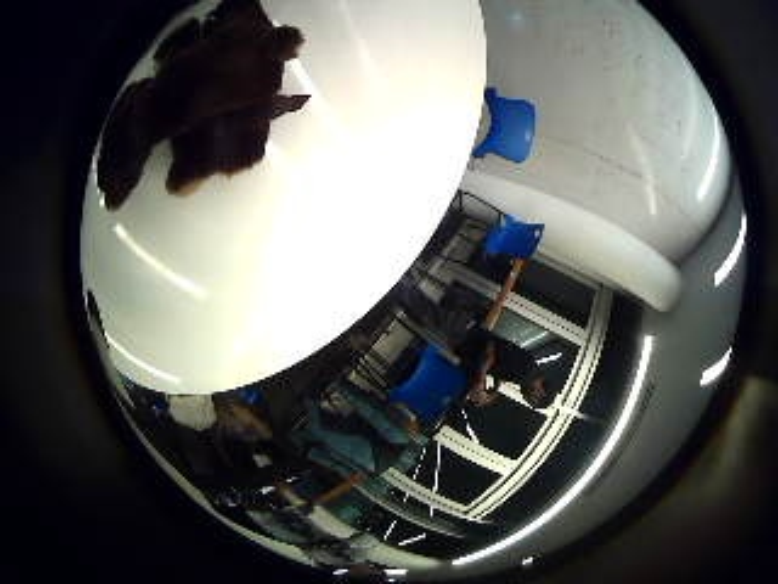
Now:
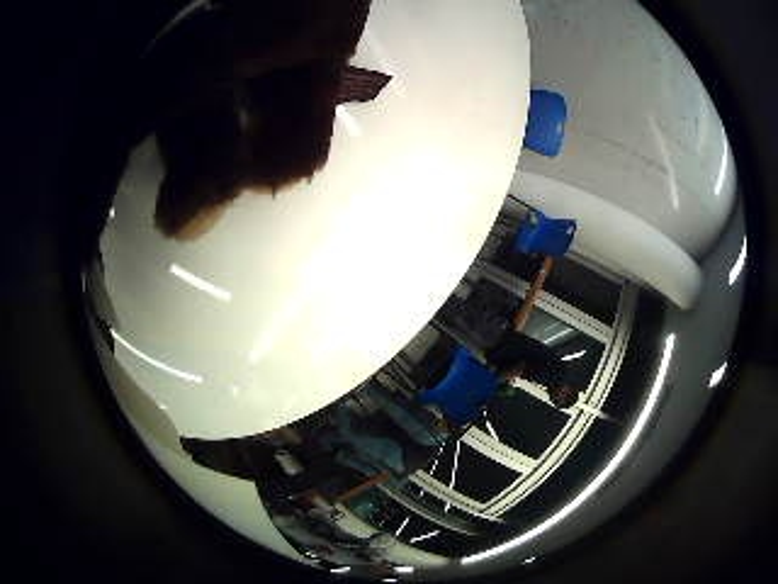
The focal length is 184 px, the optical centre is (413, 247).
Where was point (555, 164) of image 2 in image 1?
[524, 170]
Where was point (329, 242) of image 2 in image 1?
[268, 211]
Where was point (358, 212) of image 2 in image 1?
[290, 192]
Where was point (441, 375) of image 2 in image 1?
[409, 373]
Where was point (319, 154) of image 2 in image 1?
[258, 147]
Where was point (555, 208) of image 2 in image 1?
[525, 212]
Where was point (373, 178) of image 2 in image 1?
[301, 167]
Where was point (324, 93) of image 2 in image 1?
[261, 114]
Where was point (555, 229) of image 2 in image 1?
[523, 232]
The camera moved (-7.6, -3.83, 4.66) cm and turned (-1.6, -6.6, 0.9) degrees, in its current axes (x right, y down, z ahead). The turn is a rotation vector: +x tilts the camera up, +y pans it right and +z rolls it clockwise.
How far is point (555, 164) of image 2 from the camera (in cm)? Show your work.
In image 1: (524, 170)
Lens distortion: too large to triangulate
Depth by eye: about 145.7 cm
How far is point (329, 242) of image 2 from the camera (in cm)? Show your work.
In image 1: (268, 211)
Lens distortion: too large to triangulate
Depth by eye: about 14.1 cm
